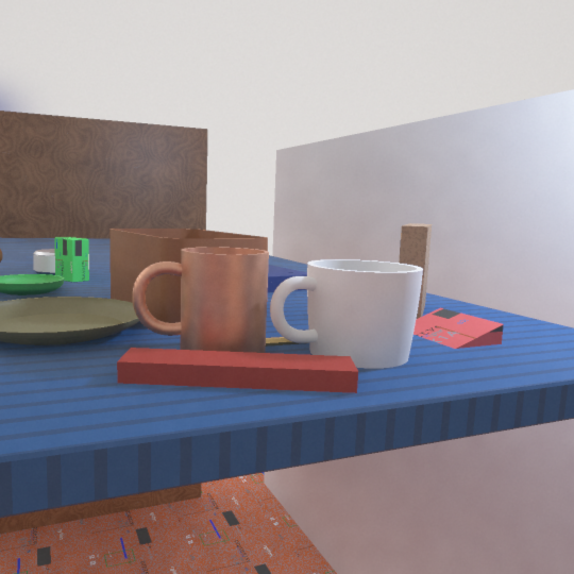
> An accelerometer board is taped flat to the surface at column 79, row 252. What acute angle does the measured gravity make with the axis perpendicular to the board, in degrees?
~90 degrees
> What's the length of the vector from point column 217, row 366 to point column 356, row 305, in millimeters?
~114 mm
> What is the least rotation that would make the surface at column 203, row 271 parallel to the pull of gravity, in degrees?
~0 degrees
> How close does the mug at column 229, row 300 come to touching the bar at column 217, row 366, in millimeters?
~14 mm
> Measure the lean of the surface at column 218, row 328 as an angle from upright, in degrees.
~0 degrees
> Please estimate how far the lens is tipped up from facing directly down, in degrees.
~81 degrees
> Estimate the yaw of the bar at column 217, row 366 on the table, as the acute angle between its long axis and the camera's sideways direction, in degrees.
~2 degrees
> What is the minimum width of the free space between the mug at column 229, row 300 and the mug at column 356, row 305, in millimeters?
~7 mm
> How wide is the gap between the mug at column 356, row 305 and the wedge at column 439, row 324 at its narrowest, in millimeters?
~52 mm
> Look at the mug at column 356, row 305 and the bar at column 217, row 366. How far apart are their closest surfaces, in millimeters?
~20 mm
